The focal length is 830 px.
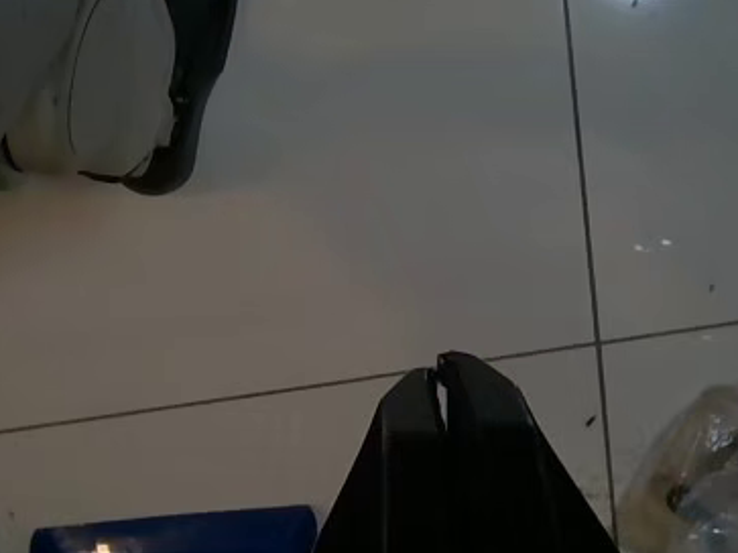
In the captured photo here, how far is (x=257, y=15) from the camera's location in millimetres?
613

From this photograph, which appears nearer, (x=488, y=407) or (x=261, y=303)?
(x=488, y=407)

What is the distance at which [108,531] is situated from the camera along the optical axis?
0.750m

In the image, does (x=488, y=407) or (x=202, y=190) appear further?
(x=202, y=190)

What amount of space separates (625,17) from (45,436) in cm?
59.1

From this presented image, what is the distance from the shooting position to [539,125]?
63.5 cm

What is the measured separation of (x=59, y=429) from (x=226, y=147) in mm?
293

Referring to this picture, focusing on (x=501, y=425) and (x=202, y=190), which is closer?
(x=501, y=425)

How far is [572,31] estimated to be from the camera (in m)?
0.614

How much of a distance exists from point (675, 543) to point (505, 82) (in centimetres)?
41.2

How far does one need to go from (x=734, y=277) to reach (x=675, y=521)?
213mm

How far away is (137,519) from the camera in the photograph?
2.445 feet

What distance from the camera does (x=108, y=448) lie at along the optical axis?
0.726 metres

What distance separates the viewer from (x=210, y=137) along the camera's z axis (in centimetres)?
64.1

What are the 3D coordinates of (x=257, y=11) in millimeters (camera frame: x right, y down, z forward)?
(-84, -200, 612)

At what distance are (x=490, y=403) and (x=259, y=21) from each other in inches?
22.56

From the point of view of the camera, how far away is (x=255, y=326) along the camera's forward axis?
68.8 cm

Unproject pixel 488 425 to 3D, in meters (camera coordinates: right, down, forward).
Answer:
(0.012, 0.015, 0.084)

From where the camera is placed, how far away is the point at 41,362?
70.2 cm

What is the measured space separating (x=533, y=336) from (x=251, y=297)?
0.236 m

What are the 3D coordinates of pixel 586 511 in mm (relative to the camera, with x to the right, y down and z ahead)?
(21, 22, 79)
